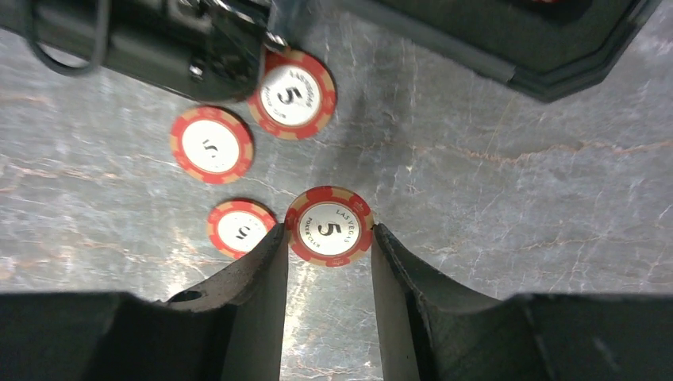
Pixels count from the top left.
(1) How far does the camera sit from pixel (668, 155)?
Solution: about 16.7 centimetres
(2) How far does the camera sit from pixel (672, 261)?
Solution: about 19.8 centimetres
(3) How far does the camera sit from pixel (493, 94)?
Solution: about 15.4 centimetres
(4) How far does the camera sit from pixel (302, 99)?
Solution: about 15.4 centimetres
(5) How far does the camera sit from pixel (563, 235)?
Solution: about 19.1 centimetres
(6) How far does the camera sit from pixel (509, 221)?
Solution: about 18.6 centimetres
